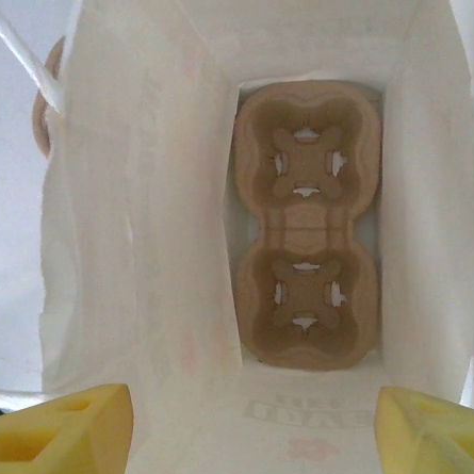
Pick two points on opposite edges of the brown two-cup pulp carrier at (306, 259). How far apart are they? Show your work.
Real size ≈ 21.4 cm
Opposite edges: (306, 80), (306, 369)
Apparent size = 369 - 80 = 289 px
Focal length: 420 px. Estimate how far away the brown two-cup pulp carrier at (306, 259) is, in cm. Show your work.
Depth = focal length · real size / apparent size = 420 · 21.4 / 289 = 31.1 cm
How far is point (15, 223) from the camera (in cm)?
39.7
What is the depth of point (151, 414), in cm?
17.2
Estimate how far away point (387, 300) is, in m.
0.30
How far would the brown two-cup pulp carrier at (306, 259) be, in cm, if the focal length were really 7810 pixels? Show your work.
Depth = focal length · real size / apparent size = 7810 · 21.4 / 289 = 578.3 cm
